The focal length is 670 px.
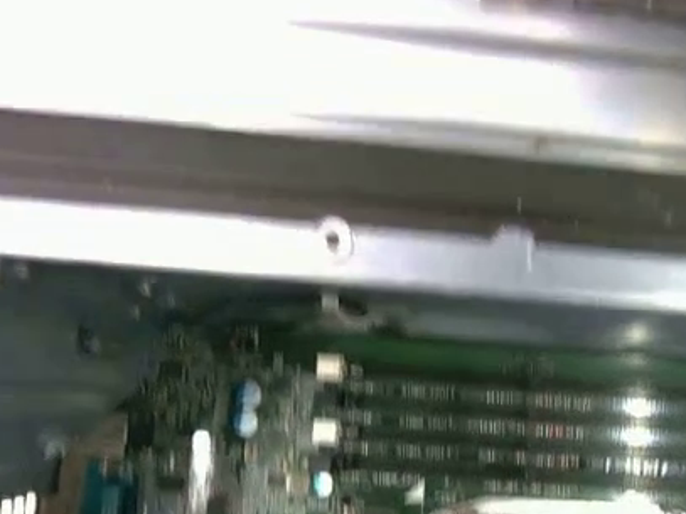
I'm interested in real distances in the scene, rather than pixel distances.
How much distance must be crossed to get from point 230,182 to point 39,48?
234mm

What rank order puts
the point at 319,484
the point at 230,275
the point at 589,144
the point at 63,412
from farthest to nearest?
the point at 589,144 → the point at 319,484 → the point at 63,412 → the point at 230,275

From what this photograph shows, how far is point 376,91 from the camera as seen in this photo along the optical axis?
0.907ft

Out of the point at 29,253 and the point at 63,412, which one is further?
the point at 63,412

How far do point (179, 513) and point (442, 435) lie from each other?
0.299 feet

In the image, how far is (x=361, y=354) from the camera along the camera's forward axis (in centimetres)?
22.8

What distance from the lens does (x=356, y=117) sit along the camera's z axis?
274 mm

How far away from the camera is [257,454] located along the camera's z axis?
22.3 centimetres

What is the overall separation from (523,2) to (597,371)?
0.515 feet

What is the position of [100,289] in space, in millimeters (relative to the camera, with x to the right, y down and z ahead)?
(-51, 7, 148)

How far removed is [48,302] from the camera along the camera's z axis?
0.422 ft

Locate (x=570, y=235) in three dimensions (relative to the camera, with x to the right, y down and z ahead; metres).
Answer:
(0.029, -0.003, 0.084)

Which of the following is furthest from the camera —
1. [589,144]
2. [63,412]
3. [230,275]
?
[589,144]

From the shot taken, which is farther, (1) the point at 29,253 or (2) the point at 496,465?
(2) the point at 496,465

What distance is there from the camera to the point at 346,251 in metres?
0.09

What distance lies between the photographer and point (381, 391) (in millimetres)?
224

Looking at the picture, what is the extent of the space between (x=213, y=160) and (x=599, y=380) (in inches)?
7.07

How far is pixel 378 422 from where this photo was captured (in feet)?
0.73

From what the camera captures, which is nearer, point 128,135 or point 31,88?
point 128,135

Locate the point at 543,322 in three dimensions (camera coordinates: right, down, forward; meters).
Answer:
(0.065, 0.021, 0.212)

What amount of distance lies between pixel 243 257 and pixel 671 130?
242 millimetres

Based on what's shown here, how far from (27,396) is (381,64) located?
0.19 m

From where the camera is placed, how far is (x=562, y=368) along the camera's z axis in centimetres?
22.4
